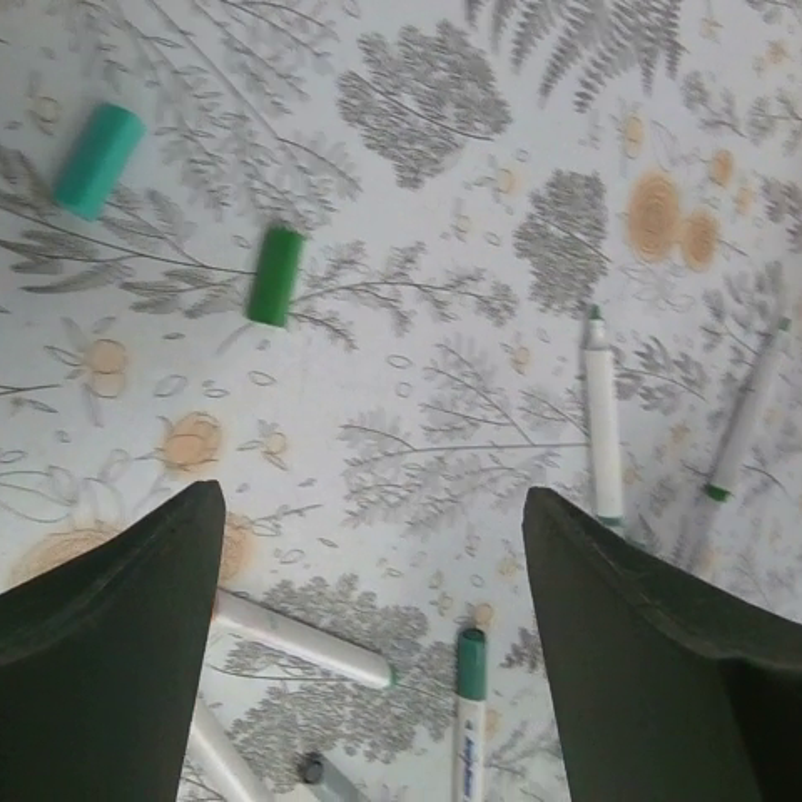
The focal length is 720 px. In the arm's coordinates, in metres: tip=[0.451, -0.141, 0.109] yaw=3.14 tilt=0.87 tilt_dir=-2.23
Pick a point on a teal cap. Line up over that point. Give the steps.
Teal cap: pixel (111, 134)
Where the gripper would land: (195, 411)
Offset right in the picture ≈ -0.023 m
Offset up in the picture ≈ 0.081 m
Picture right, in the arm's axes = (cos(yaw), sin(yaw)) = (cos(3.14), sin(3.14)) = (-1.000, 0.002)
Picture up, in the arm's axes = (-sin(yaw), cos(yaw)) = (-0.002, -1.000)
Move = offset right × picture right + offset up × picture up = -0.023 × (-1.000, 0.002) + 0.081 × (-0.002, -1.000) = (0.023, -0.081) m
New position = tip + move = (0.451, -0.141) + (0.023, -0.081) = (0.474, -0.222) m
Length of the move = √(0.023² + (-0.081)²) = 0.084 m
Lined up already (within 0.02 m)? 0.084 ≥ 0.02, so no
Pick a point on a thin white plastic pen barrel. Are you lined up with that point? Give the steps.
Thin white plastic pen barrel: pixel (720, 485)
Where the gripper would land: (195, 411)
Offset right in the picture ≈ 0.300 m
Offset up in the picture ≈ -0.082 m
Picture right, in the arm's axes = (cos(yaw), sin(yaw)) = (cos(3.14), sin(3.14)) = (-1.000, 0.002)
Picture up, in the arm's axes = (-sin(yaw), cos(yaw)) = (-0.002, -1.000)
Move = offset right × picture right + offset up × picture up = 0.300 × (-1.000, 0.002) + (-0.082) × (-0.002, -1.000) = (-0.300, 0.083) m
New position = tip + move = (0.451, -0.141) + (-0.300, 0.083) = (0.151, -0.058) m
Length of the move = √((-0.300)² + 0.083²) = 0.311 m
Lined up (within 0.02 m)? 0.311 ≥ 0.02, so no
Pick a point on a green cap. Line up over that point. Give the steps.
Green cap: pixel (470, 684)
Where the gripper would land: (195, 411)
Offset right in the picture ≈ 0.115 m
Offset up in the picture ≈ -0.139 m
Picture right, in the arm's axes = (cos(yaw), sin(yaw)) = (cos(3.14), sin(3.14)) = (-1.000, 0.002)
Picture up, in the arm's axes = (-sin(yaw), cos(yaw)) = (-0.002, -1.000)
Move = offset right × picture right + offset up × picture up = 0.115 × (-1.000, 0.002) + (-0.139) × (-0.002, -1.000) = (-0.115, 0.139) m
New position = tip + move = (0.451, -0.141) + (-0.115, 0.139) = (0.336, -0.002) m
Length of the move = √((-0.115)² + 0.139²) = 0.180 m
Lined up already (within 0.02 m)? 0.180 ≥ 0.02, so no
